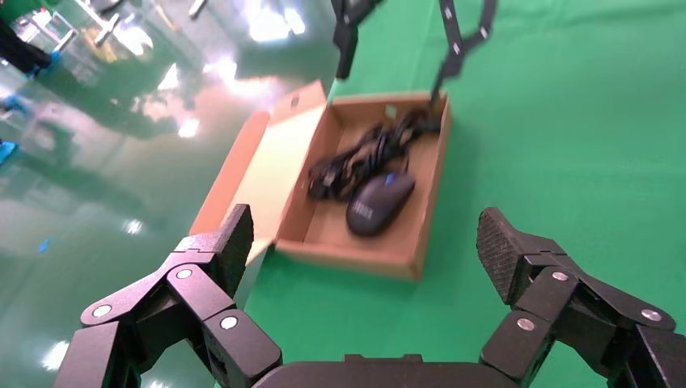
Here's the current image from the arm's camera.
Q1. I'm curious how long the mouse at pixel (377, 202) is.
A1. Approximately 10.2 cm

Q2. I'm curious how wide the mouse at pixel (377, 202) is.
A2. Approximately 6.0 cm

